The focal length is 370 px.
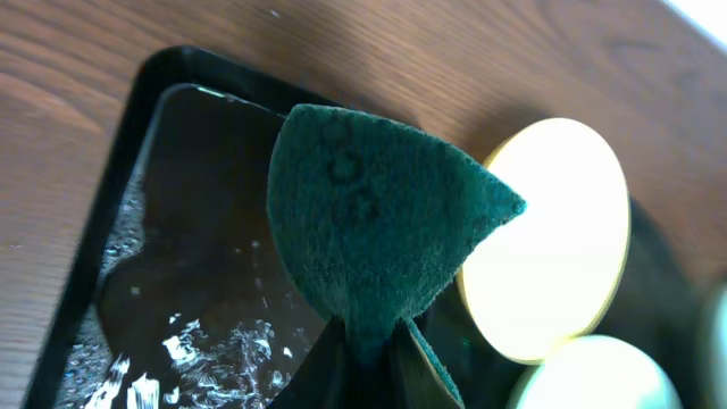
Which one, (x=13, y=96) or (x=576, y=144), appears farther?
(x=576, y=144)

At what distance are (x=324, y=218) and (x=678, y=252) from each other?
1.667 feet

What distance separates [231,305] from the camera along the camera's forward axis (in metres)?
0.219

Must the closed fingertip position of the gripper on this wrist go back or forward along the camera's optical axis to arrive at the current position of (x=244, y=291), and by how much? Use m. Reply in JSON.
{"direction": "forward", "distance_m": 0.127}

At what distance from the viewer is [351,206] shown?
0.088m

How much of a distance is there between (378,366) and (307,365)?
21 mm

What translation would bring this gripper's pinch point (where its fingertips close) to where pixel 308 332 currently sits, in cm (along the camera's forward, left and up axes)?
(14.1, 3.6, -4.8)

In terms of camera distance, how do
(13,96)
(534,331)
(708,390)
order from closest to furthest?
(13,96) → (534,331) → (708,390)

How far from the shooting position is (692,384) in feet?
1.332

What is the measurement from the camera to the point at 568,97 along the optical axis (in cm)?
36.8

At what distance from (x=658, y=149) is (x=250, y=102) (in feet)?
1.500

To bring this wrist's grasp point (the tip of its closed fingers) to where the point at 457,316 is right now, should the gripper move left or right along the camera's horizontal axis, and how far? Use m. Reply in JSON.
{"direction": "right", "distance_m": 0.071}

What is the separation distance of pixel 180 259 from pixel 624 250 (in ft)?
1.293

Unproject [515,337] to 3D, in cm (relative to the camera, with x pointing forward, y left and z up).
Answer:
(29.8, -12.1, -10.8)

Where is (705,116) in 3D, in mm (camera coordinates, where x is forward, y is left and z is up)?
(478, -444, 117)

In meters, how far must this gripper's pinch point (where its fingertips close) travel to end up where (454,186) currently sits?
0.045

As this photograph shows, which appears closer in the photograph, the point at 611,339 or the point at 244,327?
the point at 244,327

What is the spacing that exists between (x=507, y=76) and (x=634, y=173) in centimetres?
19.9

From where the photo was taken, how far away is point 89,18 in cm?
20.3

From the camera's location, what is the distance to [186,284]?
20.9cm

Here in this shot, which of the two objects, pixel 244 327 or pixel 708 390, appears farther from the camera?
pixel 708 390

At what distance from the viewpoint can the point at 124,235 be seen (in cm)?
19.8

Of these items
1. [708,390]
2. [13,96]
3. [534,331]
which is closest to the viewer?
[13,96]

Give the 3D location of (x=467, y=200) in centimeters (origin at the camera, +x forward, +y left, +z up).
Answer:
(9.0, -2.5, 0.1)

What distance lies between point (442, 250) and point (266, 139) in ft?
0.580

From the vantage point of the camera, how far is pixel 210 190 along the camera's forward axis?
0.219 m

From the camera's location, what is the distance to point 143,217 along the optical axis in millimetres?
203
